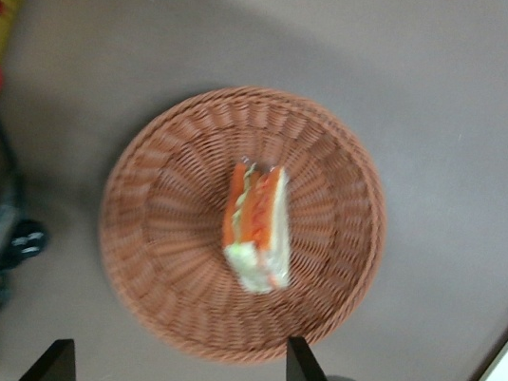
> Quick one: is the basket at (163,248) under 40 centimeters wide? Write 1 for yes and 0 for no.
1
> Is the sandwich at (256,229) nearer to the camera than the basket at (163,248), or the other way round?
sandwich
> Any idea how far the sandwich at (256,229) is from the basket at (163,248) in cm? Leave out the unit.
14.9
